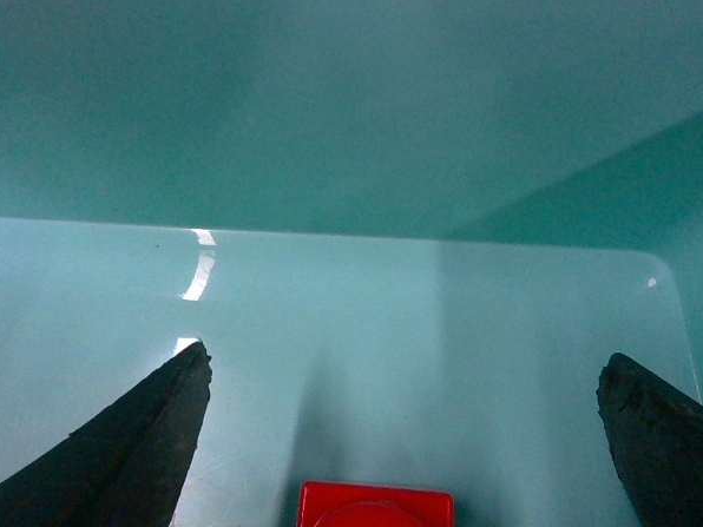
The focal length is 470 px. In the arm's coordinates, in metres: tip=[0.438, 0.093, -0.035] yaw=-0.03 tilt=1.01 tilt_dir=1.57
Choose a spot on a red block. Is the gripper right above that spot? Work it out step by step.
Red block: pixel (328, 504)
Where the gripper would land: (399, 395)
Error right in the picture ~ -0.018 m
Error up in the picture ~ -0.028 m
Picture right, in the arm's axes = (cos(yaw), sin(yaw)) = (cos(-0.03), sin(-0.03)) = (1.000, -0.030)
Picture up, in the arm's axes = (-sin(yaw), cos(yaw)) = (0.030, 1.000)
Move = error right * picture right + error up * picture up = -0.018 * (1.000, -0.030) + (-0.028) * (0.030, 1.000) = (-0.019, -0.027) m
New position = tip + move = (0.438, 0.093) + (-0.019, -0.027) = (0.419, 0.066) m
Distance to move = sqrt((-0.019)**2 + (-0.027)**2) = 0.033 m
Lined up (within 0.02 m)? 0.033 >= 0.02, so no
